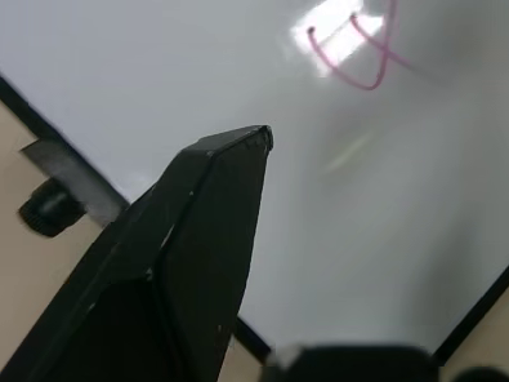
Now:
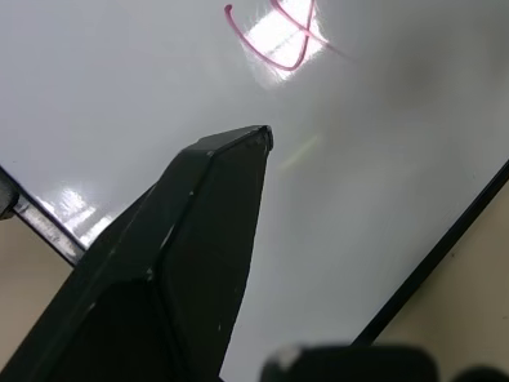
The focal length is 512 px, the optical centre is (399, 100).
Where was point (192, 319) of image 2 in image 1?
on the gripper
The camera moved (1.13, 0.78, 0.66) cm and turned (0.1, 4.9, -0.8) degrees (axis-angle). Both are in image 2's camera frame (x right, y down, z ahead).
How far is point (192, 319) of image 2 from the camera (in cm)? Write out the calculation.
Same point in image 1: it moves with the camera, so can't triangulate
Depth ≈ 6.5 cm
